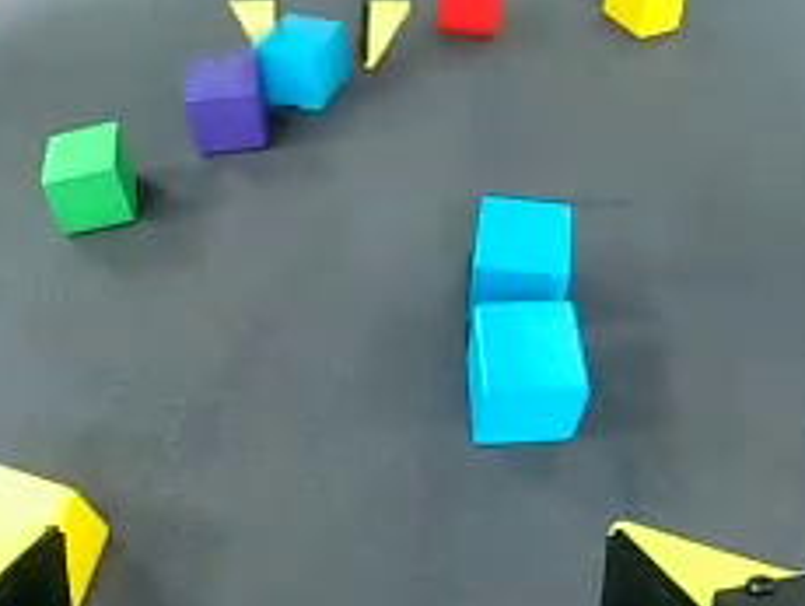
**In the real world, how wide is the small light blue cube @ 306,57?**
0.041 m.

